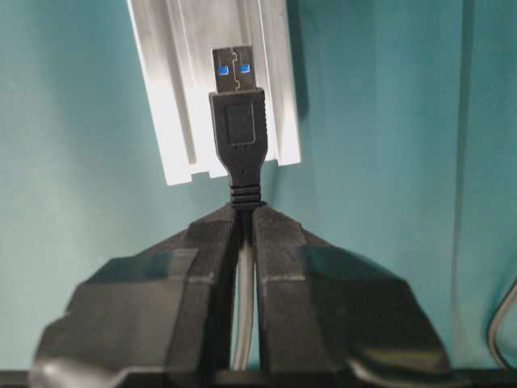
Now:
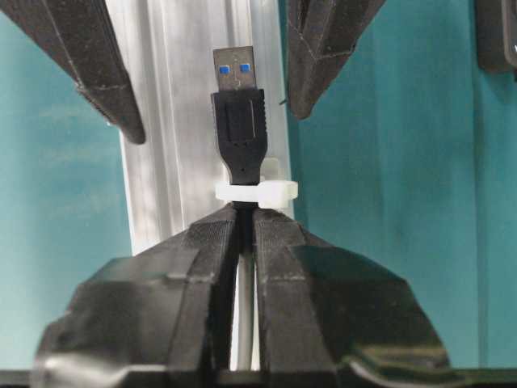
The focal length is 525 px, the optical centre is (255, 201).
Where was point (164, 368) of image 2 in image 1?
on the gripper
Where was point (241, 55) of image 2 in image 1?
moved
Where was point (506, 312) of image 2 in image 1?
[484, 58]
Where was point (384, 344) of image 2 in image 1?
on the gripper
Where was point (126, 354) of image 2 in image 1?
on the gripper
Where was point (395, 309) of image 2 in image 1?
on the gripper
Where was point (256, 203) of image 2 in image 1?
moved
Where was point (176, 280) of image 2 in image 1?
on the gripper
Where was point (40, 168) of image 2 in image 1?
out of view
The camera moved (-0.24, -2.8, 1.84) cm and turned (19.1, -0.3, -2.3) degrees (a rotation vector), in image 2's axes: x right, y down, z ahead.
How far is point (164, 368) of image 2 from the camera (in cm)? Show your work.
Match in image 1: it moves with the camera, so can't triangulate
Depth ≈ 7.3 cm
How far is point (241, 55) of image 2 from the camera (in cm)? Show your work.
Match in image 1: it moved, so can't triangulate
Depth ≈ 13.2 cm
